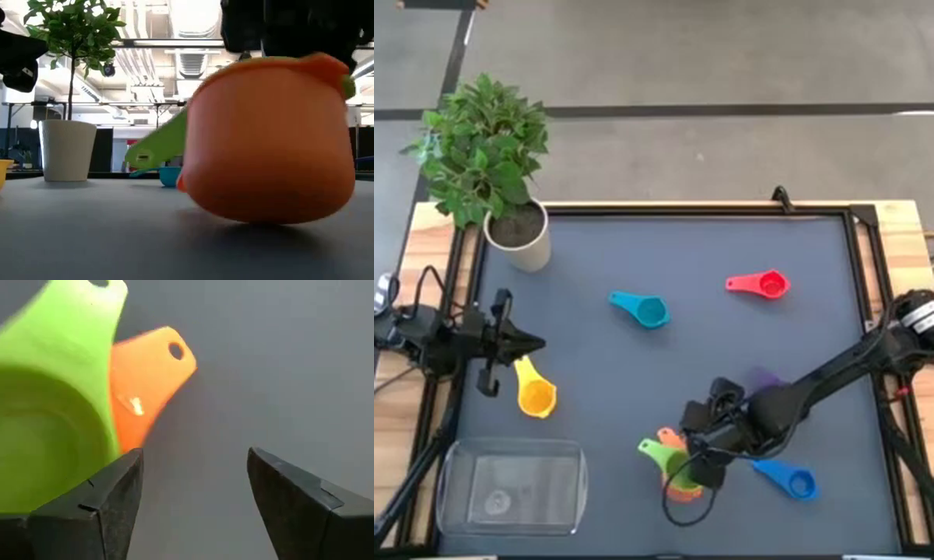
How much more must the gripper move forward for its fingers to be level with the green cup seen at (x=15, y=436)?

0.006 metres more.

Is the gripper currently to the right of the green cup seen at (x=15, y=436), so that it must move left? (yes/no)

yes

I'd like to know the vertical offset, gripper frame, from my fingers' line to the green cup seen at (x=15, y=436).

0.011 metres up.

